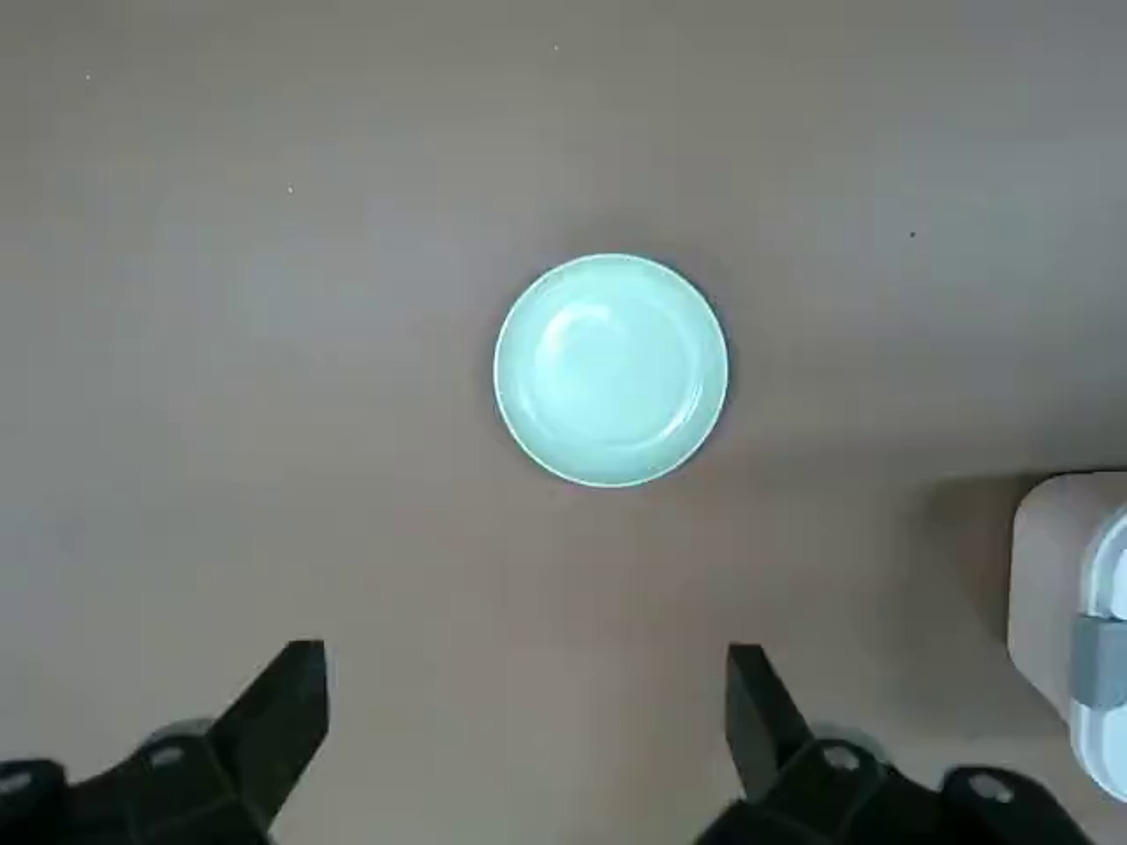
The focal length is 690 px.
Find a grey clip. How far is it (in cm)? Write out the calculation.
Location: (1097, 638)
Opposite edges: (1098, 618), (1098, 710)
Size in pixels = 710 - 618 = 92 px
Physical size ~ 6.6 cm
Depth = focal length * physical size / size in pixels = 690 * 6.6 / 92 = 49.5 cm
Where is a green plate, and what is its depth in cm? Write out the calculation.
Location: (611, 352)
Opposite edges: (496, 382), (725, 359)
Size in pixels = sqrt((725 - 496)**2 + (382 - 359)**2) = 230 px
Physical size ~ 19.7 cm
Depth = focal length * physical size / size in pixels = 690 * 19.7 / 230 = 59.1 cm
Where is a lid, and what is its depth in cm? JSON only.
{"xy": [1097, 717], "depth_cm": 47.5}
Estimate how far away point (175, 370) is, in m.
0.630
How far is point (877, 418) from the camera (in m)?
0.599
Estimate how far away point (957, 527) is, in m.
0.610
